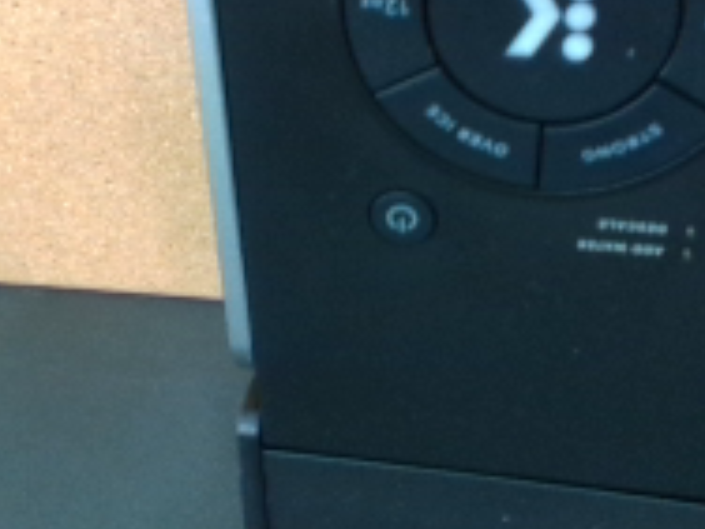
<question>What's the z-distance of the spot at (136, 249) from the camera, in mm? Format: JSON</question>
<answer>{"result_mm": 635}</answer>
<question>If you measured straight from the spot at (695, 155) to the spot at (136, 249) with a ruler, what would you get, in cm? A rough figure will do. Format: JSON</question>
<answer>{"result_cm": 48}</answer>
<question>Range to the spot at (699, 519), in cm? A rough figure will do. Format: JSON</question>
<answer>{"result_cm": 24}</answer>
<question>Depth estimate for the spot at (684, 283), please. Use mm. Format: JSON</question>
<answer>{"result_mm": 203}</answer>
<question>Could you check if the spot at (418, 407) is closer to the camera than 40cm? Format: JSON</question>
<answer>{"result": true}</answer>
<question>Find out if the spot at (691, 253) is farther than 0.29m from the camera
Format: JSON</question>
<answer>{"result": false}</answer>
